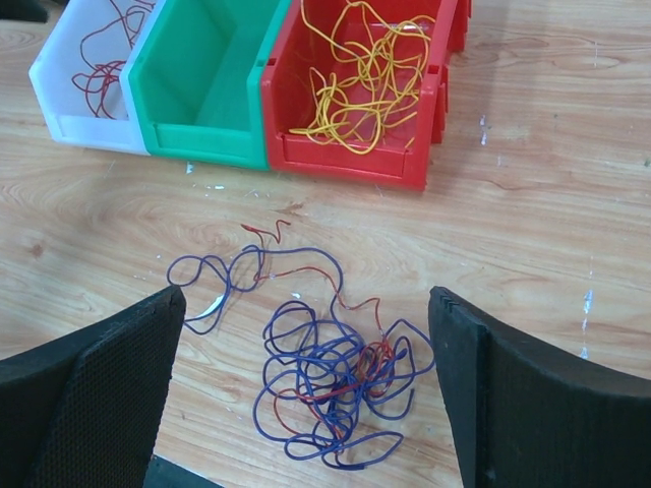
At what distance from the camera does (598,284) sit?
26.9 centimetres

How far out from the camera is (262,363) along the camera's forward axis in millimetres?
313

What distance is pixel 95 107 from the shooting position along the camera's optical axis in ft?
1.463

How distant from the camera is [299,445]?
287 mm

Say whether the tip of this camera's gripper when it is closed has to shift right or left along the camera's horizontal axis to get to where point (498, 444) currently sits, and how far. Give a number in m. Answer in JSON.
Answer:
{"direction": "right", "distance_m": 0.042}

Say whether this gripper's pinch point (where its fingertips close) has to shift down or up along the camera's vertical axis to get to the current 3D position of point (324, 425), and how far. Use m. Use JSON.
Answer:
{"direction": "down", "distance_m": 0.100}

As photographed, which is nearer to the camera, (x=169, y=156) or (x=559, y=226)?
(x=559, y=226)

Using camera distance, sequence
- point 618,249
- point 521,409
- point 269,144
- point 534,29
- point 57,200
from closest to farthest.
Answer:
1. point 521,409
2. point 618,249
3. point 269,144
4. point 534,29
5. point 57,200

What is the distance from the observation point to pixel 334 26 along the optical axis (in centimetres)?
35.2

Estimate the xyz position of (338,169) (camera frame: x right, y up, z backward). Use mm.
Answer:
(9, 53, -313)

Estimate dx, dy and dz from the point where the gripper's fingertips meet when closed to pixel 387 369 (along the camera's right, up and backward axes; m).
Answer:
(0.046, -0.063, -0.136)

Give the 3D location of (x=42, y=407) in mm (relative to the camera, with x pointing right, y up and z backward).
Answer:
(-48, -28, -73)

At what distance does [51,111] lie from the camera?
40.5 cm

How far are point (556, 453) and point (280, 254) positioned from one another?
28.2 cm

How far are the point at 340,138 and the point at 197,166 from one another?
15.8cm

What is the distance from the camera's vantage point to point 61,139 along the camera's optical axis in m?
0.417

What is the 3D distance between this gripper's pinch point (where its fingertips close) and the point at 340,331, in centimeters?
16.2

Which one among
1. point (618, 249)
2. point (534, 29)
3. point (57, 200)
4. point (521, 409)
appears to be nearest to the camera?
point (521, 409)

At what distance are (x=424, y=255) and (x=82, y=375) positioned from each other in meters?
0.251

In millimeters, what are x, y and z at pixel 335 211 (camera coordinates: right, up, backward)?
(7, 25, -339)

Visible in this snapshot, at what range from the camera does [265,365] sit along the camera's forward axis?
310mm

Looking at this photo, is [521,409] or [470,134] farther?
[470,134]

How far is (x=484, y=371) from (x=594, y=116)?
0.939ft

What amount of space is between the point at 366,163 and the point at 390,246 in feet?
0.204

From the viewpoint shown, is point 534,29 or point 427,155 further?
point 534,29

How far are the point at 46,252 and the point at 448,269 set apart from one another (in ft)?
1.210

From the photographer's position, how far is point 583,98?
314 mm
